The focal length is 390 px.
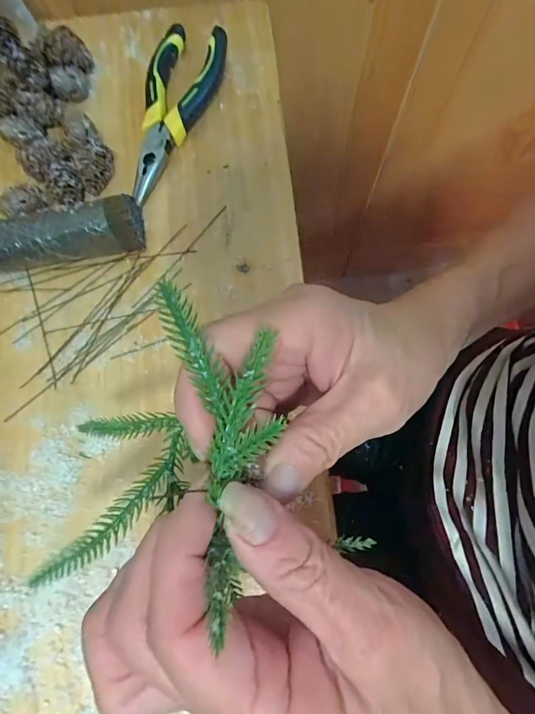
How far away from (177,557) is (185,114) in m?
0.300

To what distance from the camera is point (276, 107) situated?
307mm

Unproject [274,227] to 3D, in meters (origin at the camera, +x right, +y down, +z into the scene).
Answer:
(0.005, -0.093, 0.282)

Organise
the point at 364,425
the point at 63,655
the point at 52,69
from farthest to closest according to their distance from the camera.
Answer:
the point at 52,69 → the point at 63,655 → the point at 364,425

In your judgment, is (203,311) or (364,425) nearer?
(364,425)

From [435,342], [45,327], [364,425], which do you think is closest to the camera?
[364,425]

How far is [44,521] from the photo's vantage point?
0.774 ft

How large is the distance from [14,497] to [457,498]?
0.296 meters

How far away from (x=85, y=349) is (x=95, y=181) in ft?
0.402

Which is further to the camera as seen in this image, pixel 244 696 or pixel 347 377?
pixel 347 377

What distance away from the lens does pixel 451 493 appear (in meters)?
0.289

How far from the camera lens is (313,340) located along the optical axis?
14.1cm

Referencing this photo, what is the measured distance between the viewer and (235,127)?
0.305 m

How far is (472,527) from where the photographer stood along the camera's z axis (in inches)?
10.81

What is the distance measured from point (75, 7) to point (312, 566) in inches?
19.44

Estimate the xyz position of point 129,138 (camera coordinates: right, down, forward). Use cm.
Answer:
(-10.4, -16.6, 29.8)

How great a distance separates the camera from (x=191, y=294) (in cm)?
27.3

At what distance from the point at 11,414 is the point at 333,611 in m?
0.235

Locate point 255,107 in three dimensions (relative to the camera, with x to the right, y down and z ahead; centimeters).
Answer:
(-0.9, -19.5, 30.7)

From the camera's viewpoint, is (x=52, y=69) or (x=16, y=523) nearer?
(x=16, y=523)

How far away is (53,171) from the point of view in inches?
10.74

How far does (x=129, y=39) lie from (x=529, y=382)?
419 mm

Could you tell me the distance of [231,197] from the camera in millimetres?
289
